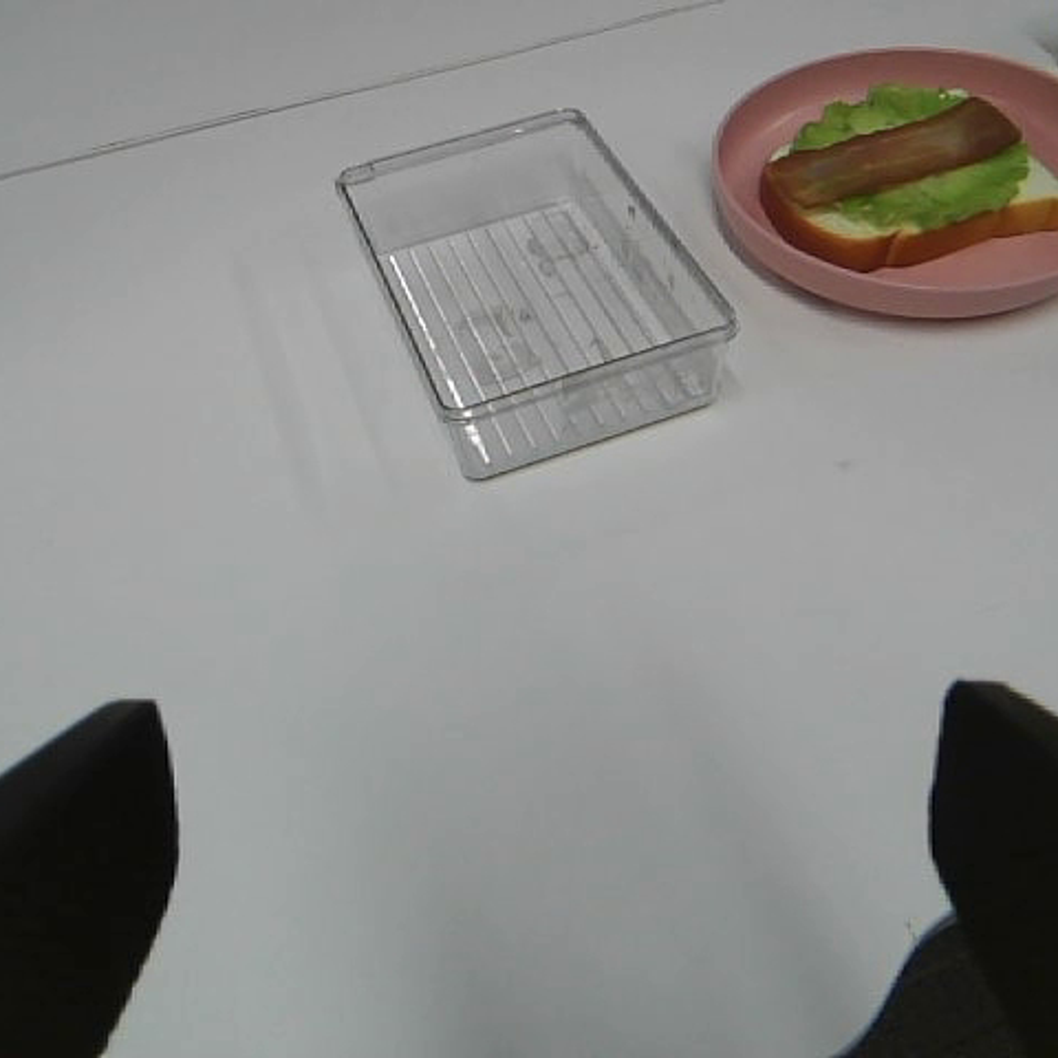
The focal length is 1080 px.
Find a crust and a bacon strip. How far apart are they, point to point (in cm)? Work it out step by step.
Crust: pixel (1043, 214), depth ≈ 54.1 cm
Bacon strip: pixel (867, 164), depth ≈ 54.7 cm
Gap across the image ≈ 8.9 cm
Depth gap = 54.7 − 54.1 = 0.6 cm
Total distance = √(gap across the image² + depth gap²) = √(8.9² + 0.6²) = 8.9 cm
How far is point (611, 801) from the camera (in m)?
0.373
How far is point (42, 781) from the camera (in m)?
0.097
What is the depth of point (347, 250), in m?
0.584
